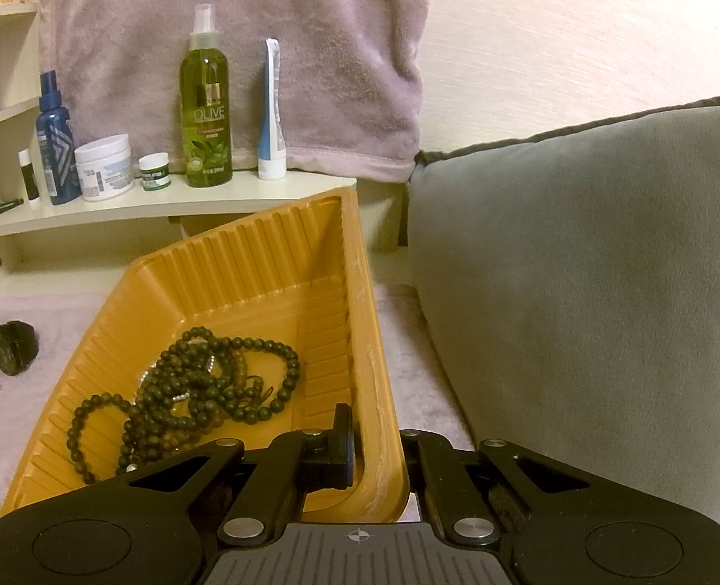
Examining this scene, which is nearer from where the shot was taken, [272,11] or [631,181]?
[631,181]

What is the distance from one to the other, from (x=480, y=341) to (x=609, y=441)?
10.5cm

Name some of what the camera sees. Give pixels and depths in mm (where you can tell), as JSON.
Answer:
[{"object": "bead strands", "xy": [202, 393]}, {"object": "blue bottle", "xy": [56, 152], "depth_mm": 302}, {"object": "orange tray", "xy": [254, 252], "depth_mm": 314}, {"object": "white jar", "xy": [105, 168], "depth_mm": 314}, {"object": "small green-labelled pot", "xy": [155, 165], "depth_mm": 335}, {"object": "grey cushion", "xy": [595, 273], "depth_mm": 175}]

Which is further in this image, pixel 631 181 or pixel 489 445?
pixel 631 181

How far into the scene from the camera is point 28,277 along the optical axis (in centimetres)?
38.8

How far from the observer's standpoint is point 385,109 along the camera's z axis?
35.5 centimetres

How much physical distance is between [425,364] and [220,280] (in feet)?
0.607

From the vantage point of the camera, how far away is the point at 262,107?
1.135 ft

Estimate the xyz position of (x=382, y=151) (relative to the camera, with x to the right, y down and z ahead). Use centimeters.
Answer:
(2.2, -14.3, 38.1)

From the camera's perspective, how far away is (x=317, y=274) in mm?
324

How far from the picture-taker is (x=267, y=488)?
0.065m

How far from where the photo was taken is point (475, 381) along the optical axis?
24.4cm

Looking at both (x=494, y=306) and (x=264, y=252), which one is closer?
(x=494, y=306)

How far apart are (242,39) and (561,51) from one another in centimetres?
35.1

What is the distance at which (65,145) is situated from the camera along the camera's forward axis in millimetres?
308

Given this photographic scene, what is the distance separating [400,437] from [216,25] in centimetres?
38.4

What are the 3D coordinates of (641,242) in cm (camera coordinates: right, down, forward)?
(13.6, -2.7, 15.4)

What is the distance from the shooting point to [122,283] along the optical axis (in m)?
0.284
